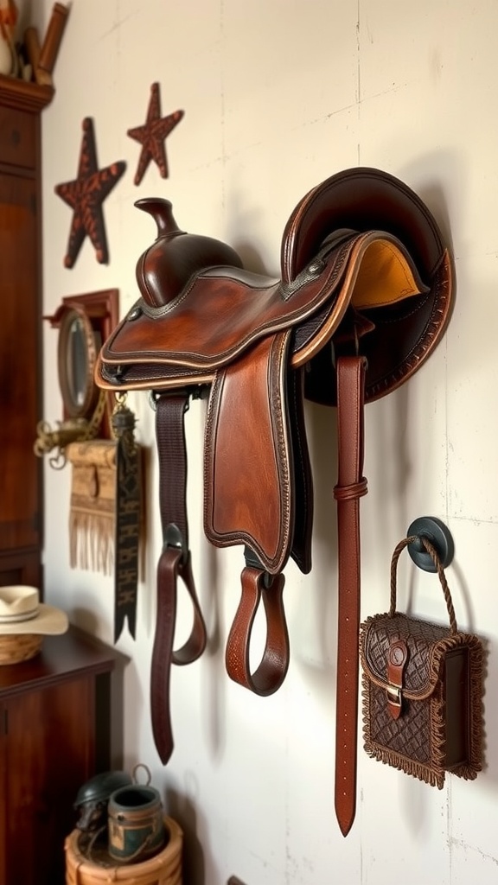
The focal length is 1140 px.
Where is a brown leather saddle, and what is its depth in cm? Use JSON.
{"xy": [261, 391], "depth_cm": 140.2}
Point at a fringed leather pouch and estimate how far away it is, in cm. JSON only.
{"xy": [422, 690], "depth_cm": 137.3}
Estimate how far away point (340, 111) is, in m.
1.556
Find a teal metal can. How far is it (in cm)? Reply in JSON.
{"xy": [135, 823], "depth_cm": 179.7}
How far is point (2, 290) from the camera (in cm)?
224.6
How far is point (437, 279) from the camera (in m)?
1.432
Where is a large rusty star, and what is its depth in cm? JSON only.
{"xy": [90, 198], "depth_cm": 209.4}
